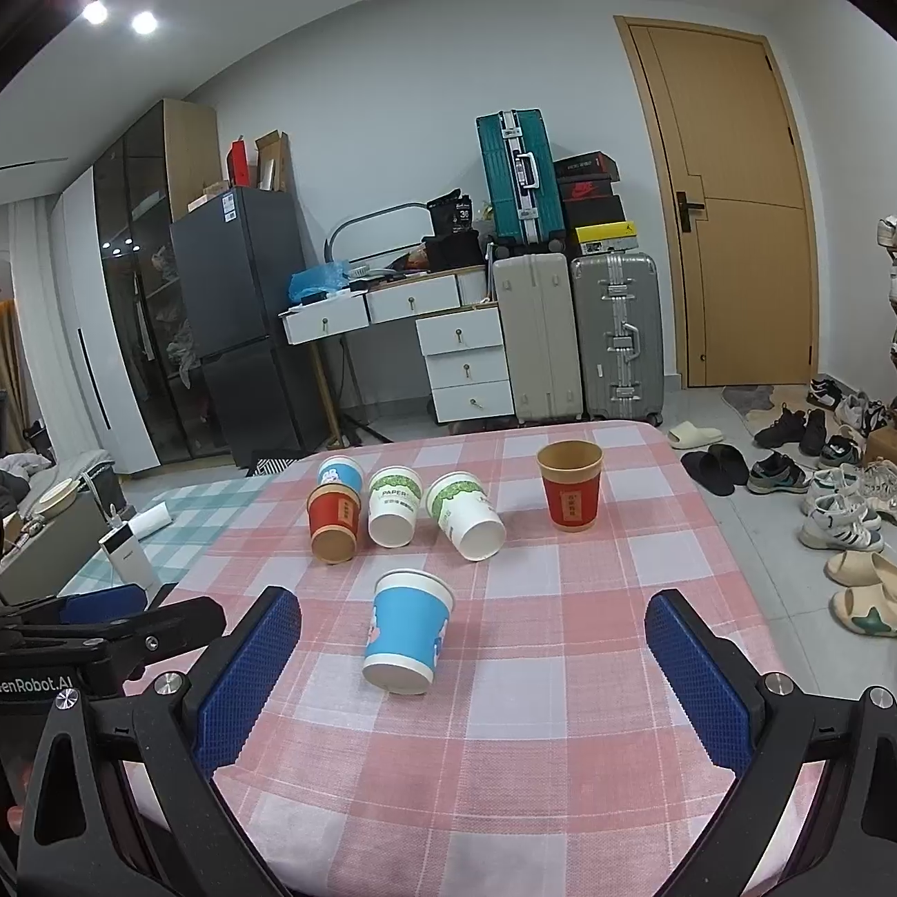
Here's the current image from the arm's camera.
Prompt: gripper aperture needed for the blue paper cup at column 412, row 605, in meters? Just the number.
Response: 0.059

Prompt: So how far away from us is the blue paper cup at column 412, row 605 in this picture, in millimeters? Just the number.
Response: 321

